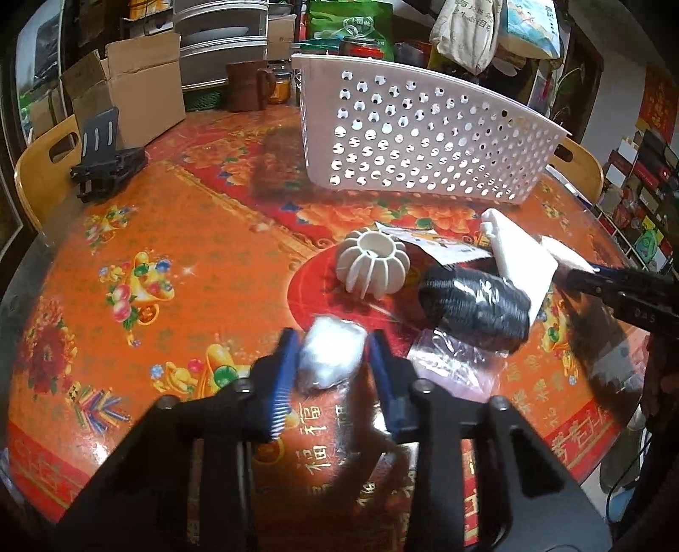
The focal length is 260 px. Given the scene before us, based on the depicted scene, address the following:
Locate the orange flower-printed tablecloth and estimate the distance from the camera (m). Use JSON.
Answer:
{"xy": [170, 238], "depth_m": 0.184}

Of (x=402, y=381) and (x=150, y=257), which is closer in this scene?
(x=402, y=381)

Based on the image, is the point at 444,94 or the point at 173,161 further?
the point at 173,161

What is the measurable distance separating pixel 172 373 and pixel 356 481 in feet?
0.359

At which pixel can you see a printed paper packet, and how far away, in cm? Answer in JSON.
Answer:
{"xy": [437, 249], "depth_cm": 13.9}

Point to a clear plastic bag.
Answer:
(450, 361)

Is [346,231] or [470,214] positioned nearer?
[346,231]

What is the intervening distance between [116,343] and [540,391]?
277mm

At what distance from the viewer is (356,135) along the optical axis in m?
0.180

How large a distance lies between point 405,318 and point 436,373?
41 millimetres

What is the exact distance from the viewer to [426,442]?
0.054m

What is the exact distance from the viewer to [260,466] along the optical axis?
91 millimetres

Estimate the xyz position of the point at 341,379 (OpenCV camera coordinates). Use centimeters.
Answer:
(0.4, 5.0, 11.0)

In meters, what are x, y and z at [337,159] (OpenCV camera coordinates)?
(0.004, -0.087, 0.197)

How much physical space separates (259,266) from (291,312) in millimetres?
43

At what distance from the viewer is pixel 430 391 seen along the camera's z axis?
7.3 cm

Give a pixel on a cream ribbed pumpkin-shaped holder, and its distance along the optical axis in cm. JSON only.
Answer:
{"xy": [374, 268], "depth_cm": 13.8}

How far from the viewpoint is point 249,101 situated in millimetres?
426

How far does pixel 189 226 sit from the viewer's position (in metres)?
0.195

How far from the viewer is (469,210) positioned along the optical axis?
24.5 cm

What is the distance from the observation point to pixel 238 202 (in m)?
0.221
